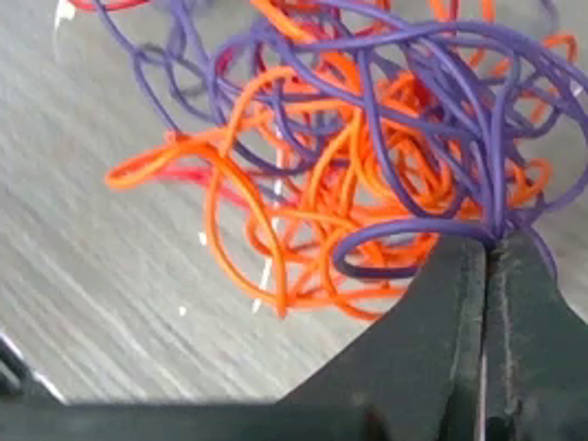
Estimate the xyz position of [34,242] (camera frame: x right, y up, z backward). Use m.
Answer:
(-0.085, -0.006, -0.350)

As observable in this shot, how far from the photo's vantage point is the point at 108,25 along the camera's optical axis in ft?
1.16

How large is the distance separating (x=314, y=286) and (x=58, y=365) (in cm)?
9.3

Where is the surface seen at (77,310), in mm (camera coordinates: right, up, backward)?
(-67, -28, -335)

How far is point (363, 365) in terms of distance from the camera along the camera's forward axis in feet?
0.30

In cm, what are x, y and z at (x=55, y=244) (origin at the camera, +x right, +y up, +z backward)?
(-7.7, -0.7, -34.5)

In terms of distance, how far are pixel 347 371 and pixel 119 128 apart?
0.26 m

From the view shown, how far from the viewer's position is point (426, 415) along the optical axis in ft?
0.25

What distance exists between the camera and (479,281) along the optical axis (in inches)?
4.56

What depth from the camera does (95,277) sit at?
0.33 meters

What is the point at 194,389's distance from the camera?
308 mm

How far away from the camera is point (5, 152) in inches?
14.37

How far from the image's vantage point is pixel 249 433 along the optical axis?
0.117ft

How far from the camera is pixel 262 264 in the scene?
1.000 ft
